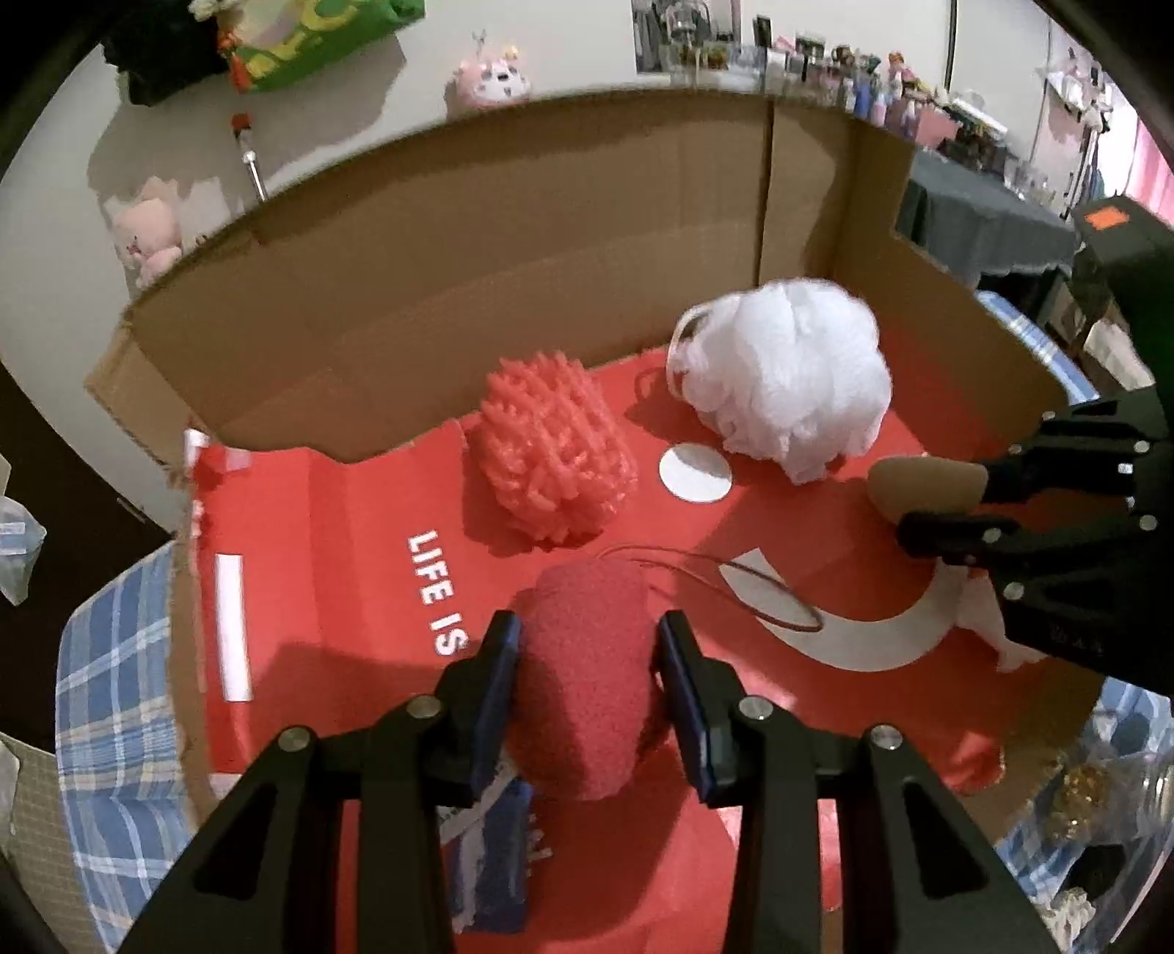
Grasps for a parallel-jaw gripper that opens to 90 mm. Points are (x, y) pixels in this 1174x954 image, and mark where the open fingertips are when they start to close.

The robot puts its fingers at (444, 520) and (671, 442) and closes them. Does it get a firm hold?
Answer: Yes

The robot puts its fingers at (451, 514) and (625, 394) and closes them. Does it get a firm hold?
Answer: Yes

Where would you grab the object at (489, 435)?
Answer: [[459, 487], [626, 418]]

